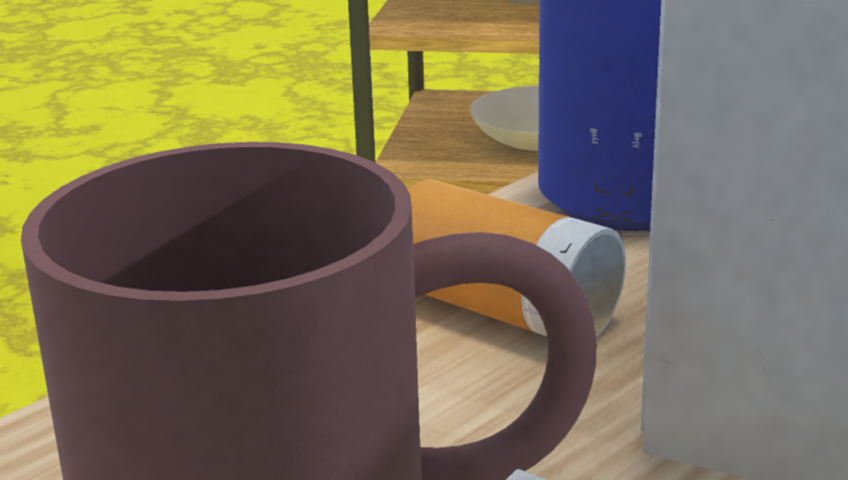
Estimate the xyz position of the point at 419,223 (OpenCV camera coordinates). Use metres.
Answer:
(-0.001, -0.005, 0.369)

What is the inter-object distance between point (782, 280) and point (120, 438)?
0.461 ft

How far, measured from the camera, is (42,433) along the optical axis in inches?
12.86

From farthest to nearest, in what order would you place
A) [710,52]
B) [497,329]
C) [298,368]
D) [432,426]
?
[497,329]
[432,426]
[710,52]
[298,368]

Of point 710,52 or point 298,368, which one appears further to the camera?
point 710,52

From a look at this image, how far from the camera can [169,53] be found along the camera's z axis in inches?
114.55

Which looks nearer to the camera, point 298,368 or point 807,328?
point 298,368

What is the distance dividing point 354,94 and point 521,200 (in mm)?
904

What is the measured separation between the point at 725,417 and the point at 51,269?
15.5 cm

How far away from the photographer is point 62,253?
252mm

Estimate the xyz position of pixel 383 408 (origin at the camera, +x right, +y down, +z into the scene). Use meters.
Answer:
(-0.007, 0.030, 0.237)

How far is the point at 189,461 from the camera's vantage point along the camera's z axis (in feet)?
0.734

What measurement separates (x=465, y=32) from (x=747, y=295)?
105.8cm

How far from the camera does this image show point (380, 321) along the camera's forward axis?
0.230 metres

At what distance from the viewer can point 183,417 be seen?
0.220 meters

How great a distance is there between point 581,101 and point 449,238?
16.8cm

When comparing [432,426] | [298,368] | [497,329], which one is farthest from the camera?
[497,329]

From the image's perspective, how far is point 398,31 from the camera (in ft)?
4.356

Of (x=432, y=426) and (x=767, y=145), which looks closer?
(x=767, y=145)

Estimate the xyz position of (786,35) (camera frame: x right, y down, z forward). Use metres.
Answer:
(0.071, -0.040, 0.257)

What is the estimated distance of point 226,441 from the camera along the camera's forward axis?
22.2 cm

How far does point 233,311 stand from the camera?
0.695 ft

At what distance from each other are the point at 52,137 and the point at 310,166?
2282 millimetres
